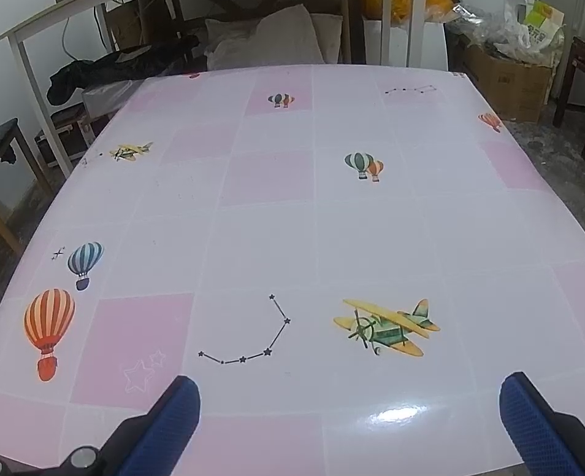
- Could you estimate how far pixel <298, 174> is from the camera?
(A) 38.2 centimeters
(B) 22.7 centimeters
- A
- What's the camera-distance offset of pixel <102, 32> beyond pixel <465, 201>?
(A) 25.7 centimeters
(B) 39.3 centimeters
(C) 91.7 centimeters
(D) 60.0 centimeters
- C
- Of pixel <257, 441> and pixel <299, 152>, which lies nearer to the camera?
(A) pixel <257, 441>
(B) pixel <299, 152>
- A
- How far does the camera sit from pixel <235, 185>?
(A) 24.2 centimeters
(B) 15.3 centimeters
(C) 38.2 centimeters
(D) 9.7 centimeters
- C
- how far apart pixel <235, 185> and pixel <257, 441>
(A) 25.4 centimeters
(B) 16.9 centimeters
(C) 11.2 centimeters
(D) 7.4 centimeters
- A
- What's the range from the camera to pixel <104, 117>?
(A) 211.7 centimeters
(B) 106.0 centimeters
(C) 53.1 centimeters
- B
